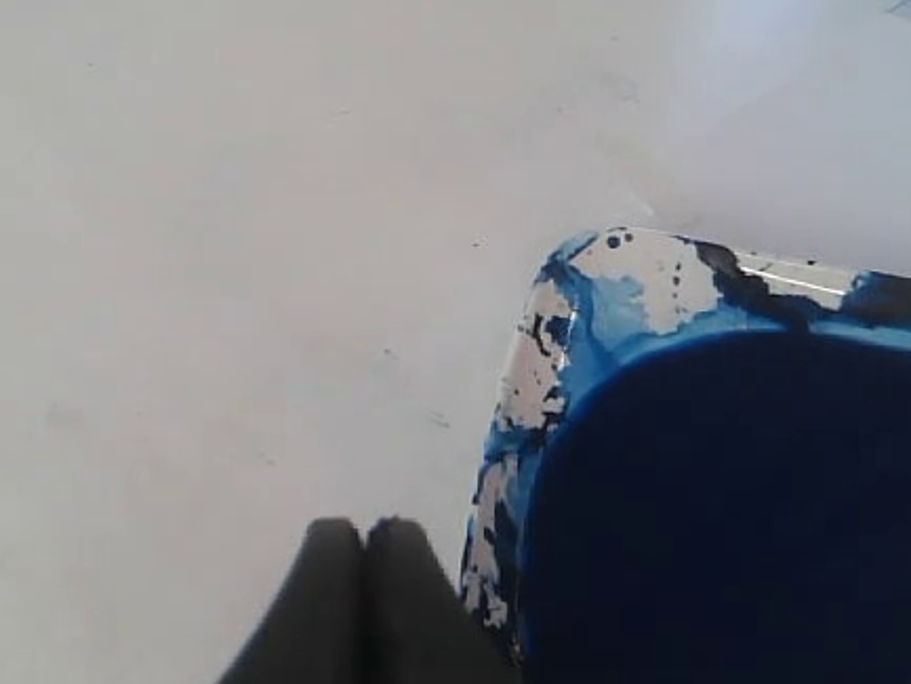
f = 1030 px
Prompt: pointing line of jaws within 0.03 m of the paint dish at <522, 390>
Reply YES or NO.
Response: NO.

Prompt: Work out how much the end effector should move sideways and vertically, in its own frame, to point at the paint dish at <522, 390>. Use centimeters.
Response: right by 5.0, down by 5.5

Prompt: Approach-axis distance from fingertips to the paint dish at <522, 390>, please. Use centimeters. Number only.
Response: 17.9

